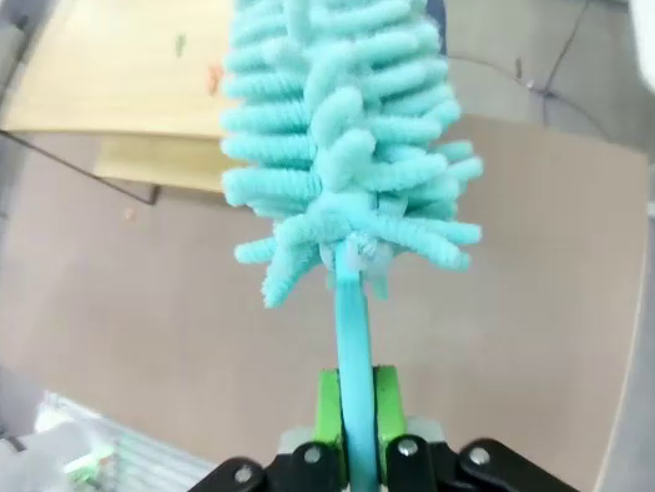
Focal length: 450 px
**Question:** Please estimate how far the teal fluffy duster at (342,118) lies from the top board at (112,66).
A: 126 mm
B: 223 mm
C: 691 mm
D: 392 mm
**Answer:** D

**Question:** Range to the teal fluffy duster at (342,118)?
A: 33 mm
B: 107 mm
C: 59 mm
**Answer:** B

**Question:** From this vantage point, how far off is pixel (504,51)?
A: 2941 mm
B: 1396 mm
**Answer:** B

